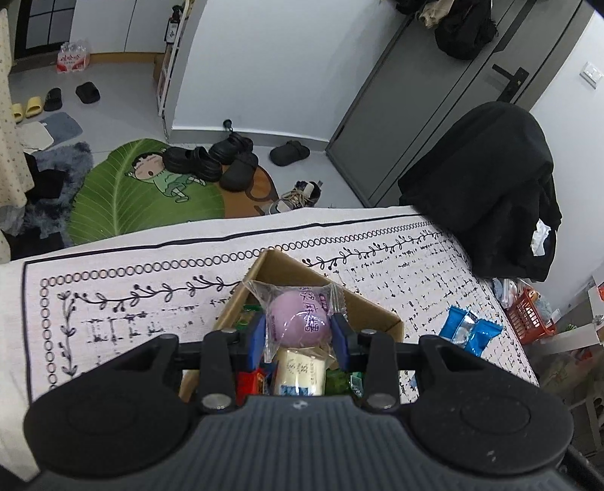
Query: Check which of the spot at (372, 351) and the spot at (511, 250) is farther from the camera.
Result: The spot at (511, 250).
Query: Check which of the spot at (362, 84) and the spot at (443, 114) is farther from the camera.
Result: The spot at (362, 84).
Query: Check which of the spot at (384, 105) and the spot at (162, 352) is farther from the camera.
Result: The spot at (384, 105).
Query: Measure the spot at (443, 114) to the spot at (227, 23), straight line.
Result: 948mm.
Query: Find the distance between the spot at (227, 23) and the camera.
Result: 771mm.
Query: how far the spot at (384, 105) from the spot at (372, 351)
Result: 1427mm.
